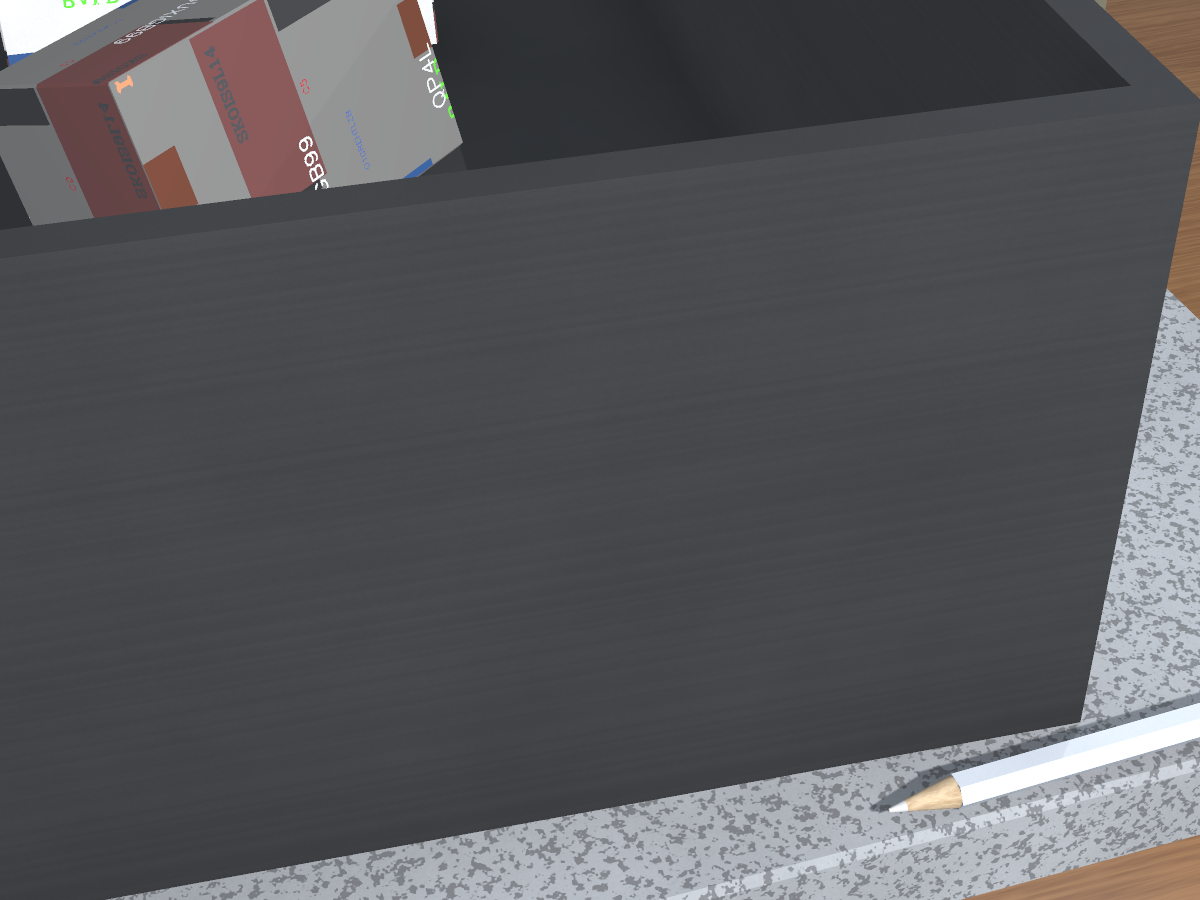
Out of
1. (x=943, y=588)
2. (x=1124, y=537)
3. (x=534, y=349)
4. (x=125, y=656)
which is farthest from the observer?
(x=1124, y=537)

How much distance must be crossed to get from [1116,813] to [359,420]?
0.216 meters

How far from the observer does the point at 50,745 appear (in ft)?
1.215

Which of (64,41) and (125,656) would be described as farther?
(64,41)

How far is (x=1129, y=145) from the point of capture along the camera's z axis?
33.5cm

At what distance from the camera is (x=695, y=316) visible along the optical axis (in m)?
0.338

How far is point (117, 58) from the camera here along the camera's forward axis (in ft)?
1.599

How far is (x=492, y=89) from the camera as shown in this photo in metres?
0.718

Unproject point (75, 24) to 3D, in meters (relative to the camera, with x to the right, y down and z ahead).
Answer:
(-0.206, -0.167, 0.686)

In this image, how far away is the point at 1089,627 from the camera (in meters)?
0.416

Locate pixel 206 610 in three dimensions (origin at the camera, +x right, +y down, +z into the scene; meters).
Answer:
(-0.080, 0.033, 0.357)

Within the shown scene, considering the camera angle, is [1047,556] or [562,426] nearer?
[562,426]

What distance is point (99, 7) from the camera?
2.249ft

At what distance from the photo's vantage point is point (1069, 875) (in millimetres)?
1346

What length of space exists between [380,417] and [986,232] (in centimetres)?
12.3

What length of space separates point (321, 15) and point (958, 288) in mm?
258

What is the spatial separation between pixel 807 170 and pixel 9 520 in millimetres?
165

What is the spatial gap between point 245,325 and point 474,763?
0.427ft

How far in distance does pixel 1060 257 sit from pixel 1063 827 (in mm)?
152

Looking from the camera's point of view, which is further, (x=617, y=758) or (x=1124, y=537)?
(x=1124, y=537)

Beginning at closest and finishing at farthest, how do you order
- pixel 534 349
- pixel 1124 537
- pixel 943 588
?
pixel 534 349 < pixel 943 588 < pixel 1124 537

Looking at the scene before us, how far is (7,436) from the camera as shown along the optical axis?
12.69 inches

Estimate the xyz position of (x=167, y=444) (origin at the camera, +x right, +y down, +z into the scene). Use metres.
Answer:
(-0.082, -0.001, 0.331)
